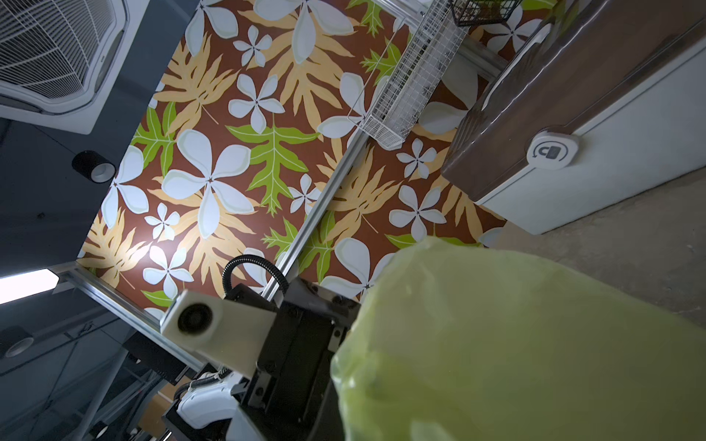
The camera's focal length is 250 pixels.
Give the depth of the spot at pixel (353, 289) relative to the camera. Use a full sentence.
Relative to the camera, the spot at pixel (353, 289) sits at a depth of 680 millimetres.
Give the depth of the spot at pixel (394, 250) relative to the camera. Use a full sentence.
Relative to the camera, the spot at pixel (394, 250) sits at a depth of 667 millimetres.
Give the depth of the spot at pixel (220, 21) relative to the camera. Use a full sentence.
Relative to the camera, the spot at pixel (220, 21) sits at a depth of 640 millimetres.
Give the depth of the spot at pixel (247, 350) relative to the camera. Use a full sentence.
Relative to the camera, the spot at pixel (247, 350) sits at a depth of 199 millimetres.
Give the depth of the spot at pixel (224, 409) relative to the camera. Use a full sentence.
Relative to the camera, the spot at pixel (224, 409) sits at a depth of 375 millimetres.
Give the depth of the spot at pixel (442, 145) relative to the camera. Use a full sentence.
Relative to the camera, the spot at pixel (442, 145) sits at a depth of 641 millimetres.
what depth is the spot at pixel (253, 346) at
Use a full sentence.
In this image, the depth of the spot at pixel (253, 346) is roughly 202 millimetres.
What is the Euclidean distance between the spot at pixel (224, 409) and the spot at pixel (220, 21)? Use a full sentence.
The distance separating the spot at pixel (224, 409) and the spot at pixel (220, 21) is roughly 808 millimetres.
